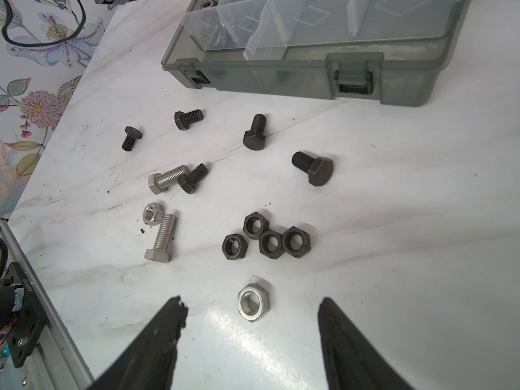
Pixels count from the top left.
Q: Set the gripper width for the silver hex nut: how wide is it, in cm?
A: Approximately 3 centimetres.
